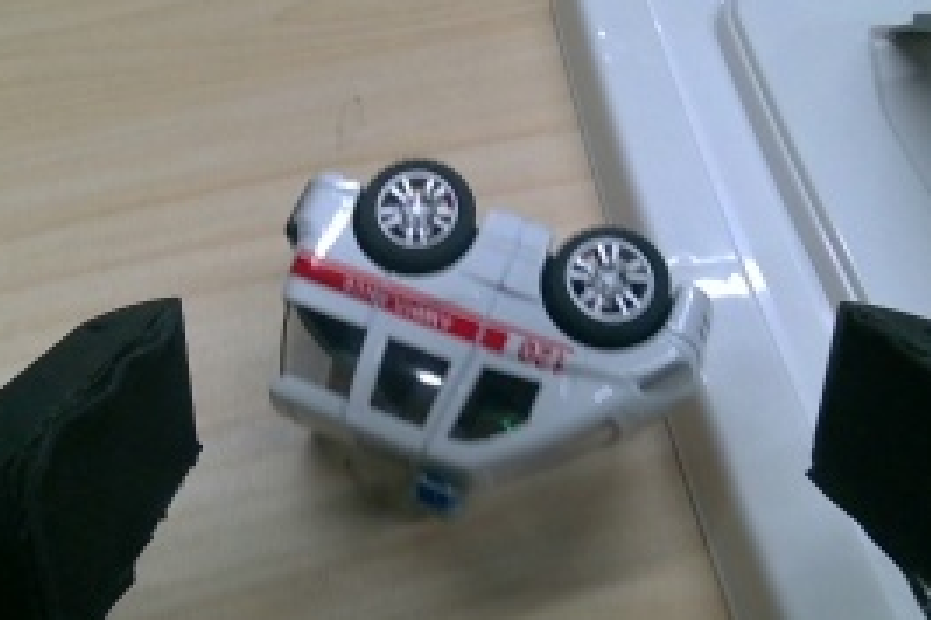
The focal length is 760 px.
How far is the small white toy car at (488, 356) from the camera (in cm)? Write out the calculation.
Actual span ≈ 5.4 cm
Opposite edges: (285, 284), (658, 416)
Span in pixels = √((658 - 285)² + (416 - 284)²) = 396 px
Depth = focal length · actual span / span in pixels = 760 · 5.4 / 396 = 10.4 cm
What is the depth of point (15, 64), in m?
0.178
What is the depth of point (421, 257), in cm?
10.3
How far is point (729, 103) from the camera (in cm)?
17.1
